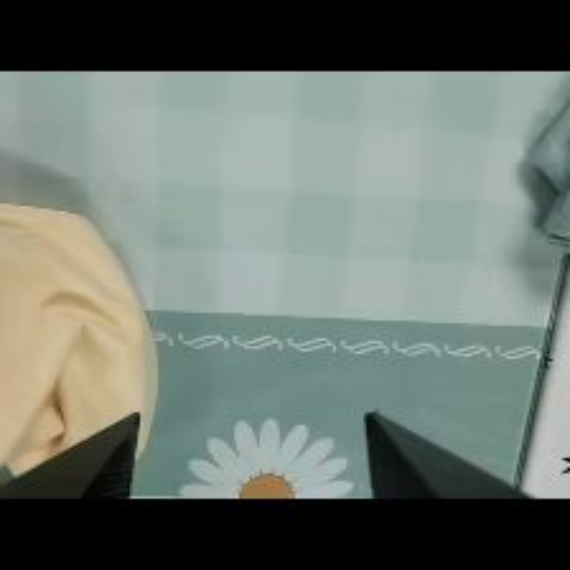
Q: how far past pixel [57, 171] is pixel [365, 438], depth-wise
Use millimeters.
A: 64 millimetres
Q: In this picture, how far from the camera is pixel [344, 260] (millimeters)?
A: 390 millimetres
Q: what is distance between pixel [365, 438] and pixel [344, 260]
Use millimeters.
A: 132 millimetres
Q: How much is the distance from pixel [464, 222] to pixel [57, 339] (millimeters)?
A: 281 millimetres
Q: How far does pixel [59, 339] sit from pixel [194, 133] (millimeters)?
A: 158 millimetres
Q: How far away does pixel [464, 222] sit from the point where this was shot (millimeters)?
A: 391 millimetres
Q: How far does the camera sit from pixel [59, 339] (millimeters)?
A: 380 millimetres
